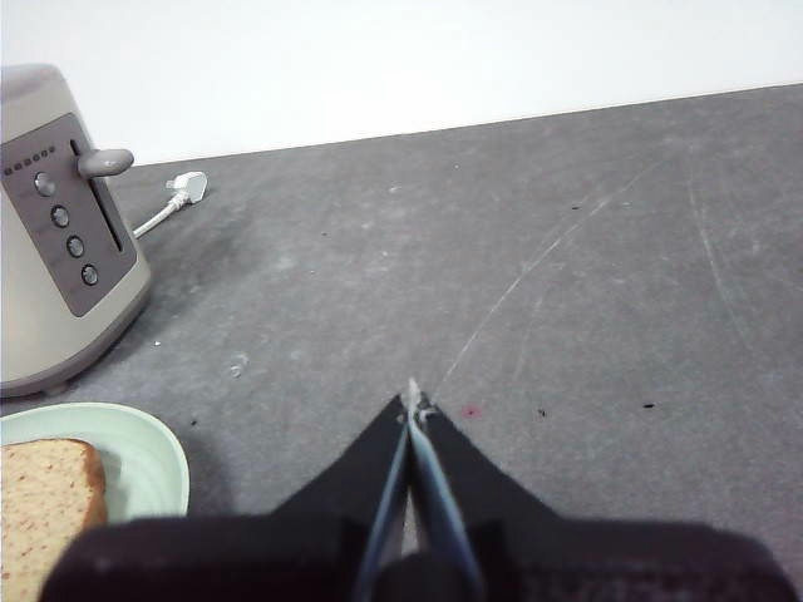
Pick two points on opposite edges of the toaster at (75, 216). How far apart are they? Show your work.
True size ≈ 17.8 cm
Edges: (75, 102), (75, 374)
Size in pixels = 374 − 102 = 272 px
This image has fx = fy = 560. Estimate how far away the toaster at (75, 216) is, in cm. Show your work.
Distance = focal length × true size ÷ size in pixels = 560 × 17.8 ÷ 272 = 36.6 cm
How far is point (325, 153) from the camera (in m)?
0.74
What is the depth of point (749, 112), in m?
0.64
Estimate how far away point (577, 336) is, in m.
0.34
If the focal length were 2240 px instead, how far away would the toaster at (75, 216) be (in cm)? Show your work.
Distance = focal length × true size ÷ size in pixels = 2240 × 17.8 ÷ 272 = 146.6 cm
